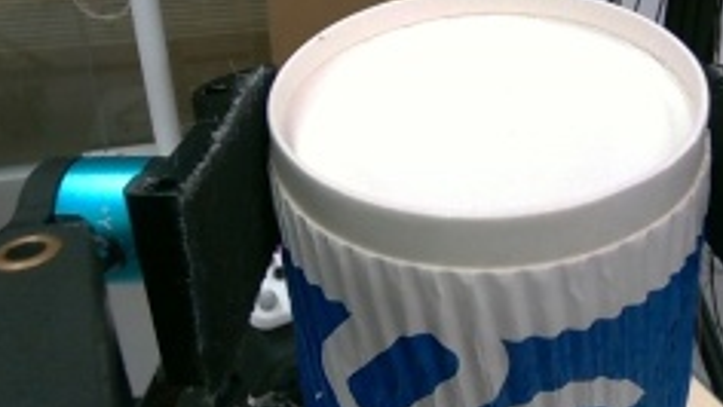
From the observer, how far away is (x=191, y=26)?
2208 mm

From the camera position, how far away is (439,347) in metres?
0.08

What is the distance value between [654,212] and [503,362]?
0.081 feet

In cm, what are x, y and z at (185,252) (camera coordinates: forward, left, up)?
(7.7, 1.9, -0.5)

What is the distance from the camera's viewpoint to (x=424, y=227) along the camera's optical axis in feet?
0.24

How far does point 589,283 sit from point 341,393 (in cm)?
3.6

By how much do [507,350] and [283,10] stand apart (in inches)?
69.00

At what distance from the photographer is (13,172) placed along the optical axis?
2448 millimetres

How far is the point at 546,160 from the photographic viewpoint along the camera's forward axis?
0.08 meters

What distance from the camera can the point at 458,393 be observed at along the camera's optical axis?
0.08m

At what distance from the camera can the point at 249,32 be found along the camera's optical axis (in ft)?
7.40

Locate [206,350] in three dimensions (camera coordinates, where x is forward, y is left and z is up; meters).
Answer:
(0.084, 0.018, -0.017)

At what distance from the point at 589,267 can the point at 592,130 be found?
0.02 metres

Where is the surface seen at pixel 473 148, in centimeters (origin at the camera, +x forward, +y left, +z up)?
(8.2, -1.4, 0.7)

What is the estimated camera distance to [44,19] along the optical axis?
225.9 centimetres

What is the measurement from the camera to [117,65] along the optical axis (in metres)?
2.39
